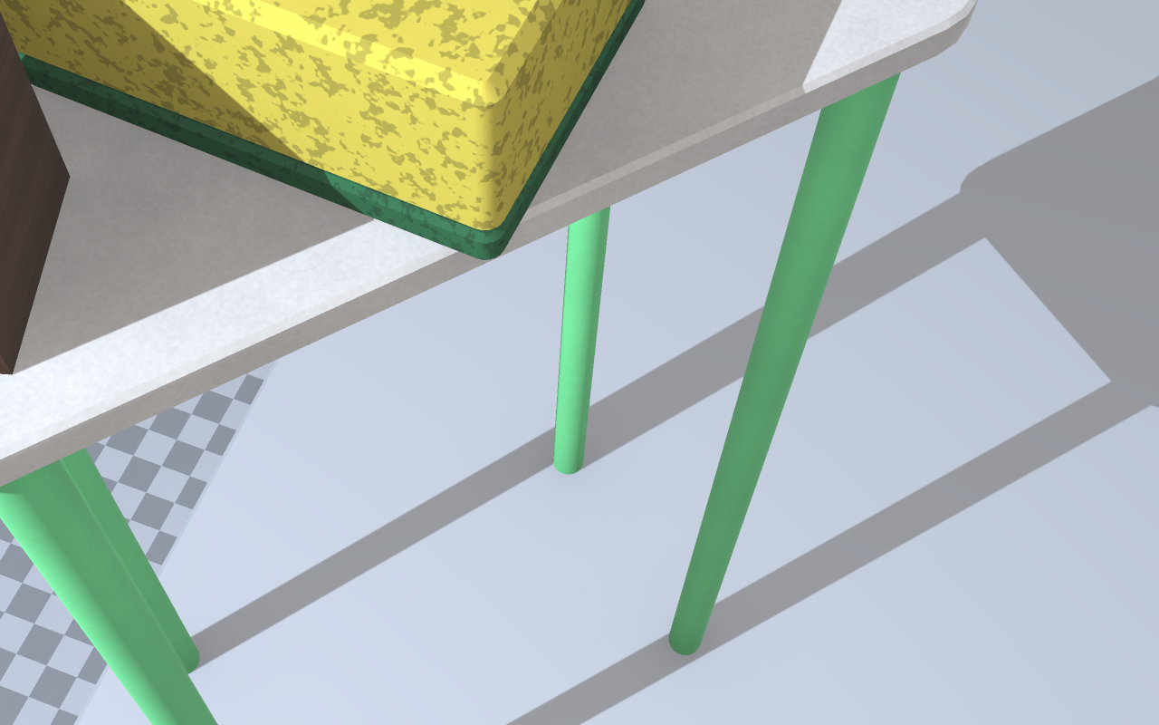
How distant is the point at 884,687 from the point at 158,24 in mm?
371

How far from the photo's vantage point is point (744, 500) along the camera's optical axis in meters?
0.38

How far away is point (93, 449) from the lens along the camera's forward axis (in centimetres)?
132.8

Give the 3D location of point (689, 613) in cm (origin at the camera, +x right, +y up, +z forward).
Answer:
(3.5, -7.9, 45.3)

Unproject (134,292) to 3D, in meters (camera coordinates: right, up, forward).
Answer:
(-0.060, 0.009, 0.193)

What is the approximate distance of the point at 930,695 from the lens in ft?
1.58

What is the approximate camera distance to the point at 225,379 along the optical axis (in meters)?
0.19

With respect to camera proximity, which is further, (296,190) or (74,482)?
(74,482)

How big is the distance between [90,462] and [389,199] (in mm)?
187

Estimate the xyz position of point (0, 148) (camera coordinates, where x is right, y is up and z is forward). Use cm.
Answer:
(-7.2, 2.6, 17.7)

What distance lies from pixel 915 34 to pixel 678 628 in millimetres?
282

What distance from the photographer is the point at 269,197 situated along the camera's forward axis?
20.2cm

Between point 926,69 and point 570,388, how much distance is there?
261 mm

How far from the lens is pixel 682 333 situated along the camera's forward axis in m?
0.55

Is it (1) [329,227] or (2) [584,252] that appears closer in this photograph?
(1) [329,227]

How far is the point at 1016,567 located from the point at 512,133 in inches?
14.93

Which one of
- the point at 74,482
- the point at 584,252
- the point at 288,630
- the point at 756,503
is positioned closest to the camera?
the point at 74,482

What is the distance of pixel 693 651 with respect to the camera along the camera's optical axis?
0.48 m

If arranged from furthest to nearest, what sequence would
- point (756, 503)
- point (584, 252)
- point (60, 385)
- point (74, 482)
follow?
point (756, 503) > point (584, 252) > point (74, 482) > point (60, 385)

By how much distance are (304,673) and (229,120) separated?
31.6 cm

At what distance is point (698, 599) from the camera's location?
0.44m

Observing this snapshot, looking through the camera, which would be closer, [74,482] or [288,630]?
[74,482]

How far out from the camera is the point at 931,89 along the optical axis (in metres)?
0.62
